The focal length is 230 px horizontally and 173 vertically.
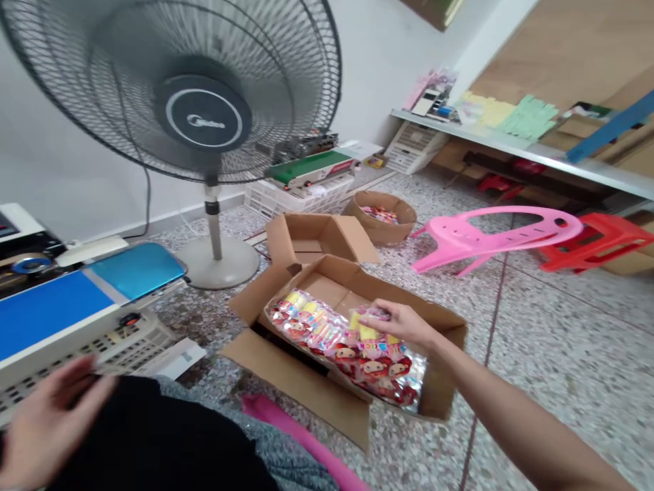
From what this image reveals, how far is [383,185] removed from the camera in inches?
84.86

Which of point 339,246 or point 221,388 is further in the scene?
point 339,246

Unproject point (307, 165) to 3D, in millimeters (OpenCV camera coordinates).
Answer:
(-110, -575, 1212)

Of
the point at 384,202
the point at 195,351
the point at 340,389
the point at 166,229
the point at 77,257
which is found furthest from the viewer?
the point at 384,202

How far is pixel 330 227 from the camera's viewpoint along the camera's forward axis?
3.954 ft

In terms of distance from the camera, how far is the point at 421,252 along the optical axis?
1591 mm

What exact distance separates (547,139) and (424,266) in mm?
2097

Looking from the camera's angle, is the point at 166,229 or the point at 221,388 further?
the point at 166,229

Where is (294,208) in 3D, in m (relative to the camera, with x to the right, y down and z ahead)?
(-0.166, -0.252, 1.118)

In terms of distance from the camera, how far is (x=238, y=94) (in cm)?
29.8

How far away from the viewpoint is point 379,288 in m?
0.725

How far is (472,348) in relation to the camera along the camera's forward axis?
3.638 ft

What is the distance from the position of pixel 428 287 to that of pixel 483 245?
1.314 feet

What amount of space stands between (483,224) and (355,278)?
1.935 m

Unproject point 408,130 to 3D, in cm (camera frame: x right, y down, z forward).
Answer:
(73.2, -141.3, 220.6)

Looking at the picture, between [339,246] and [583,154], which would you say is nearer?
[339,246]

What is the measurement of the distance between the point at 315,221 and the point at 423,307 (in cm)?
69.3

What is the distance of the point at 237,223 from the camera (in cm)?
123.1

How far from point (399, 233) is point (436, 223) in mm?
212

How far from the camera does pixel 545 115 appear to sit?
2.149 m

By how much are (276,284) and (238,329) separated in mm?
355

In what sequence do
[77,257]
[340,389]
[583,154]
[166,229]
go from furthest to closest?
[583,154] > [166,229] > [340,389] > [77,257]

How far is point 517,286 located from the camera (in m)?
1.624
